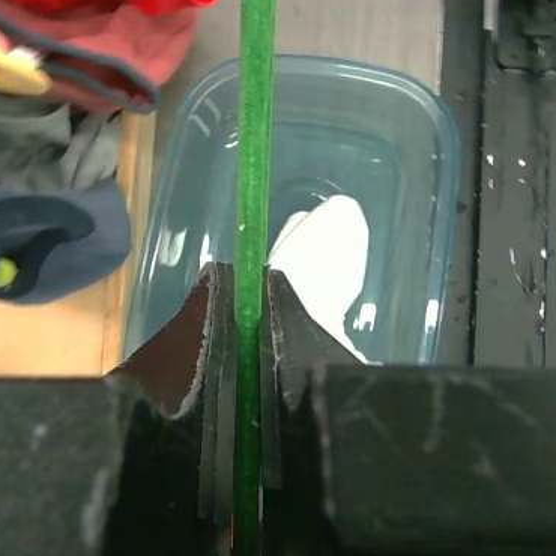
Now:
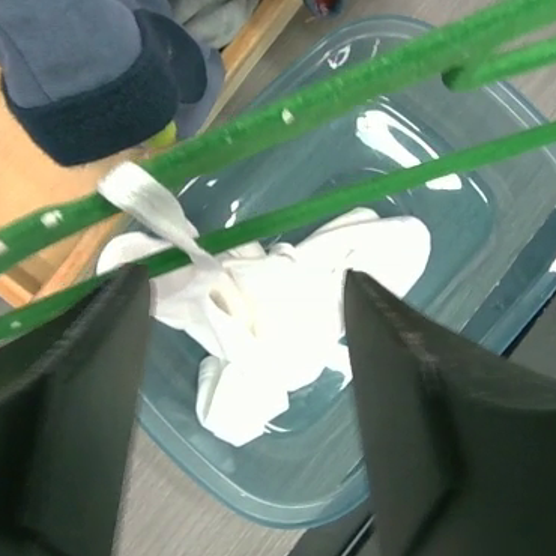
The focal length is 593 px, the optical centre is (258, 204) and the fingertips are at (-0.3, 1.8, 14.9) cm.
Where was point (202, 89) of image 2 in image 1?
[88, 221]
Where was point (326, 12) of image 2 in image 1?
[149, 106]
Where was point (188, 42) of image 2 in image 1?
[42, 200]
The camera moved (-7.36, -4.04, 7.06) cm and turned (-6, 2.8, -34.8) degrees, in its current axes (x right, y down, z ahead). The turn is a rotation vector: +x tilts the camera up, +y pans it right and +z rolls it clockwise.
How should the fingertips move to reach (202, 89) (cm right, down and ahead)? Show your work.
In image 1: (88, 221)
Lens distortion: small
Without the rotation = (88, 221) rotated by (6, -2.8, 34.8) degrees = (96, 51)
Shift in x = 96 - 202 = -106 px
Pixels from centre = 96 - 258 = -162 px
Depth = (focal length * move right - pixels from centre * move ahead) / shift = (593 * (-7.36) - (-162) * 7.06) / (-106) = (-4364.48 - (-1143.72)) / (-106) = -3220.76 / (-106) = 30.4 cm
Right of the camera = (x - centre x) * depth / focal length = (202 - 258) * 30.4 / 593 = -2.9 cm
Down from the camera = (y - centre y) * depth / focal length = (89 - 204) * 30.4 / 593 = -5.9 cm
Offset = (right, down, depth) - fingertips = (-2.9, -5.9, 30.4) - (-0.3, 1.8, 14.9) = (-2.6, -7.7, 15.5) cm
Is that point where the fingertips would close? no
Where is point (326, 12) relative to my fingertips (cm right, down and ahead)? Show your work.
In image 1: (149, 106)
Lens distortion: small
Without the rotation = (149, 106) rotated by (6, -2.8, 34.8) degrees = (214, -12)
Shift in x = 214 - 326 = -112 px
Pixels from centre = 214 - 258 = -44 px
Depth = (focal length * move right - pixels from centre * move ahead) / shift = (593 * (-7.36) - (-44) * 7.06) / (-112) = (-4364.48 - (-310.64)) / (-112) = -4053.84 / (-112) = 36.2 cm
Right of the camera = (x - centre x) * depth / focal length = (326 - 258) * 36.2 / 593 = 4.2 cm
Down from the camera = (y - centre y) * depth / focal length = (12 - 204) * 36.2 / 593 = -11.7 cm
Offset = (right, down, depth) - fingertips = (4.2, -11.7, 36.2) - (-0.3, 1.8, 14.9) = (4.5, -13.5, 21.3) cm
Is that point where the fingertips would close? no
